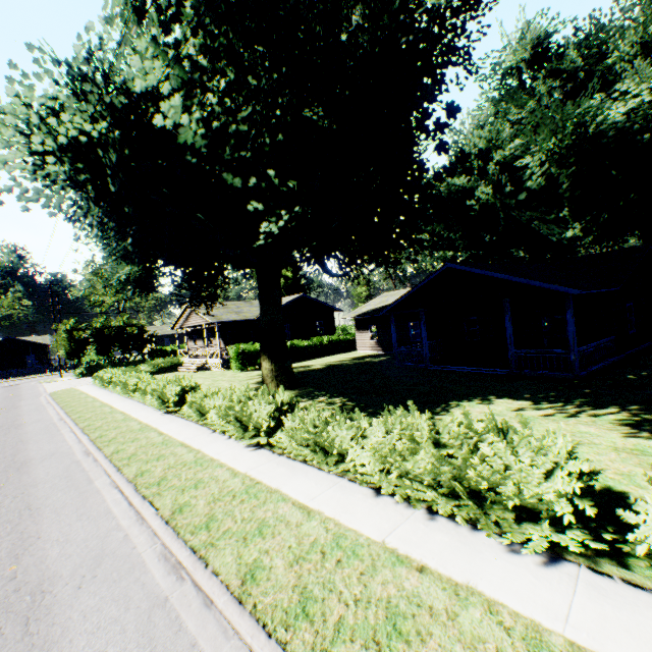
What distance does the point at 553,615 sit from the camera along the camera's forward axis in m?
3.47

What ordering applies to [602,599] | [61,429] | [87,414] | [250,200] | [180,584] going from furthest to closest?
[250,200] → [87,414] → [61,429] → [180,584] → [602,599]

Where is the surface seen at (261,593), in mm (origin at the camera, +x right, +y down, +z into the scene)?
(-829, 3425, 4176)

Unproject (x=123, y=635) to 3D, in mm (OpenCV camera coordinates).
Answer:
(-2432, 3718, 3920)

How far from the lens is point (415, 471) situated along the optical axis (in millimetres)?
6105

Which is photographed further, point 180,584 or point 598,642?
point 180,584

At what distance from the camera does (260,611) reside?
3.91m

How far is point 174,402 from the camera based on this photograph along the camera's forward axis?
14.9 m

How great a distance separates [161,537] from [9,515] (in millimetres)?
4270

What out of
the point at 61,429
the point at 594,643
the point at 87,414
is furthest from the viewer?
the point at 87,414

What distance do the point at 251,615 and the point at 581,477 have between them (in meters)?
4.64

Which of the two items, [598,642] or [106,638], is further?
[106,638]

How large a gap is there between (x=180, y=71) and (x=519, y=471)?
35.4 ft

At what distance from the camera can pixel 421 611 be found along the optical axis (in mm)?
3680

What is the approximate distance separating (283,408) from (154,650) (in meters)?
6.11

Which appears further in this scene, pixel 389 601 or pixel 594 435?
pixel 594 435

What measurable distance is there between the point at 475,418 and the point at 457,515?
5.66 m

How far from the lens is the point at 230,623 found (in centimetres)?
391

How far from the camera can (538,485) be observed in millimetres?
4652

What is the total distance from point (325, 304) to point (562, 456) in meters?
34.1

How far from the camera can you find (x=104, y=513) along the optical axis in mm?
6793

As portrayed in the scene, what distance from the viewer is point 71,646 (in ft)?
12.6

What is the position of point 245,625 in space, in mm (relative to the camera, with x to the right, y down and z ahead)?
(-933, 3443, 3754)
